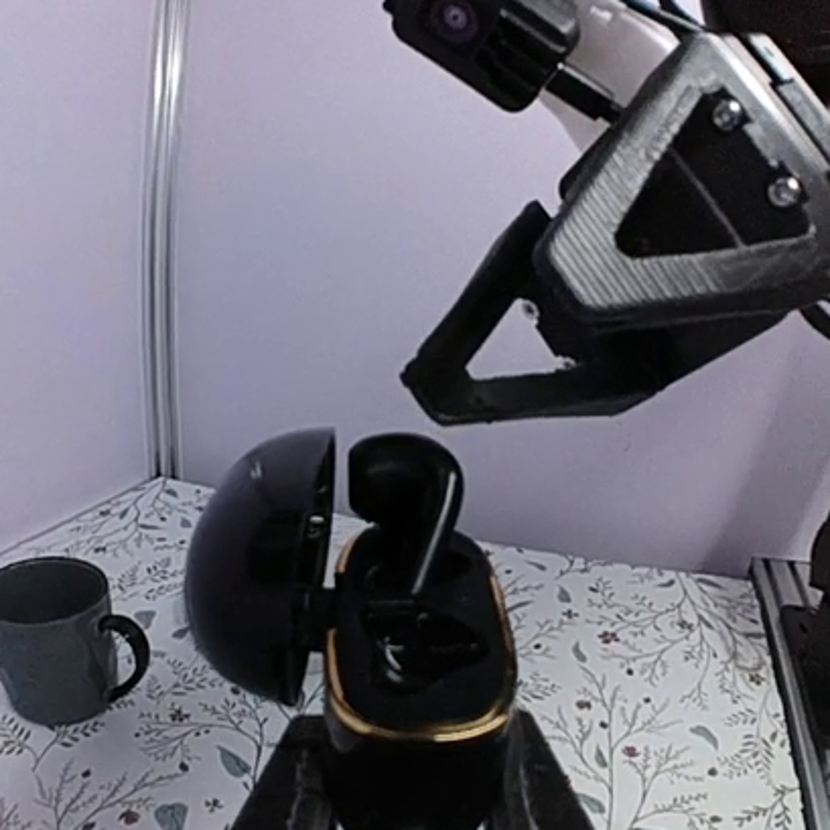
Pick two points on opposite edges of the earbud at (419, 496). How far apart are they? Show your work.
True size ≈ 1.5 cm
Endpoints: (376, 526), (460, 469)
Apparent size = √((460 - 376)² + (526 - 469)²) = 102 px
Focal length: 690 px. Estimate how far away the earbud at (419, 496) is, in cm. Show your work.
Distance from the camera = focal length · true size / apparent size = 690 · 1.5 / 102 = 10.1 cm
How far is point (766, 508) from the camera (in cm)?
65.8
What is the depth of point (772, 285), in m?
0.123
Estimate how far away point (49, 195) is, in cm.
64.9
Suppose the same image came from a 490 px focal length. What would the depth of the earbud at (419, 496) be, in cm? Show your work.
Distance from the camera = focal length · true size / apparent size = 490 · 1.5 / 102 = 7.2 cm
